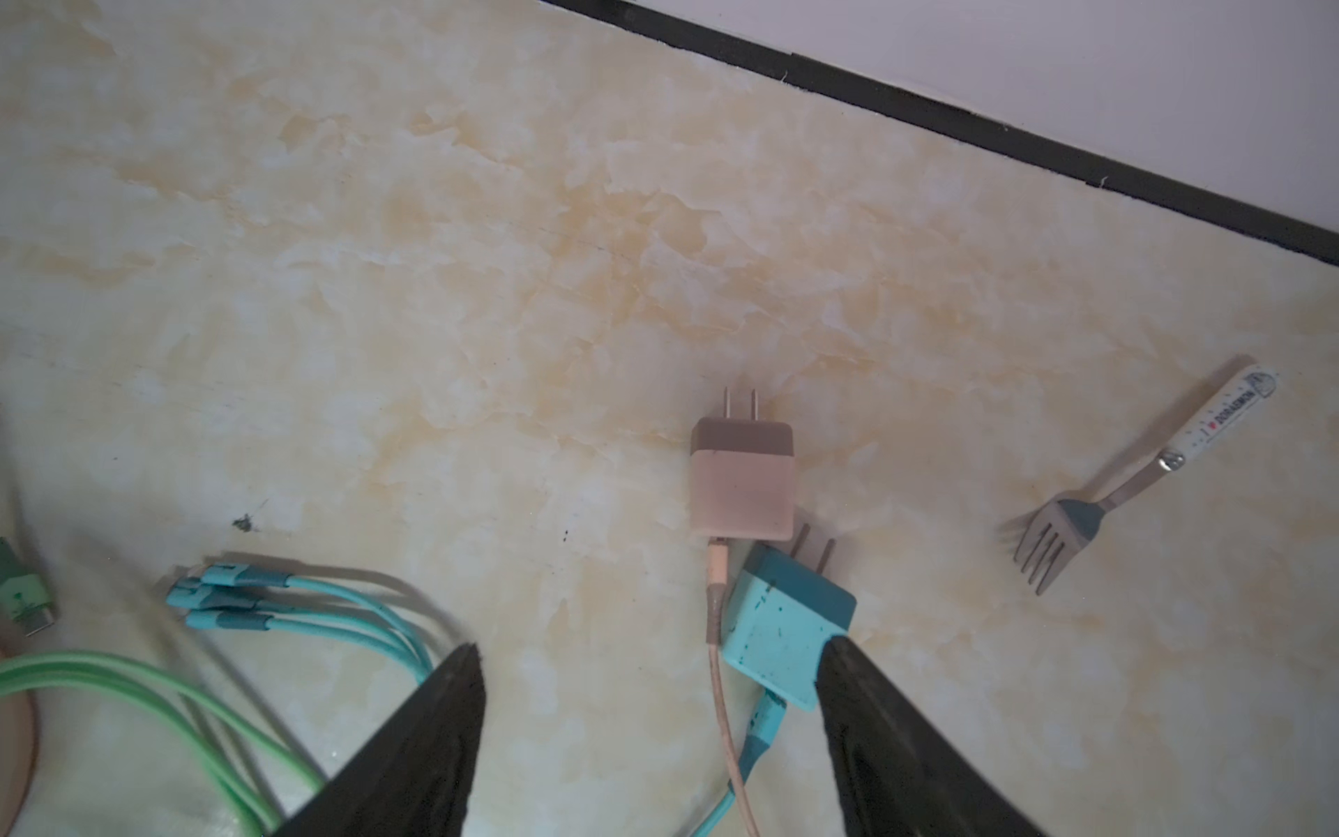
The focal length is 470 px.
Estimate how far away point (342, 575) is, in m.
0.199
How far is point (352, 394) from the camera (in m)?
0.215
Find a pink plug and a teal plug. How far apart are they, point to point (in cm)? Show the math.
Pink plug: at (740, 485), depth ≈ 19.0 cm
Teal plug: at (785, 637), depth ≈ 18.0 cm
Gap across the image ≈ 5.5 cm
Depth gap = 19.0 − 18.0 = 1.0 cm
Total distance = √(gap across the image² + depth gap²) = √(5.5² + 1.0²) = 5.6 cm
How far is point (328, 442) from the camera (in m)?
0.209
